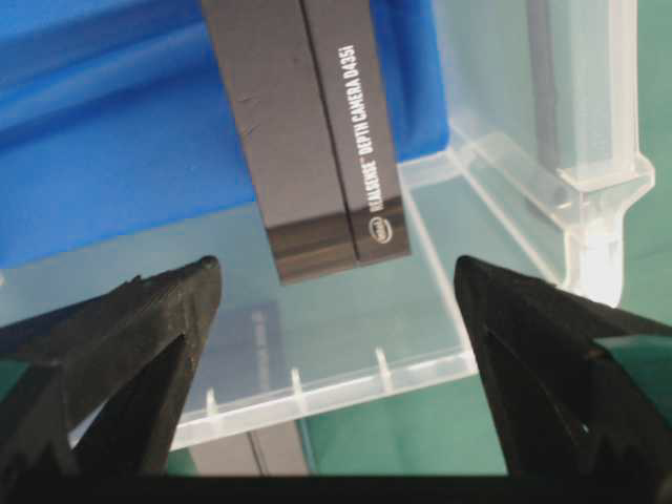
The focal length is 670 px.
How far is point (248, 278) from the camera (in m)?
0.29
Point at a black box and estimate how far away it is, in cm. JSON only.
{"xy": [316, 126], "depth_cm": 22.9}
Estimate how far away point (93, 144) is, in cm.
31.2
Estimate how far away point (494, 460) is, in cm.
48.7
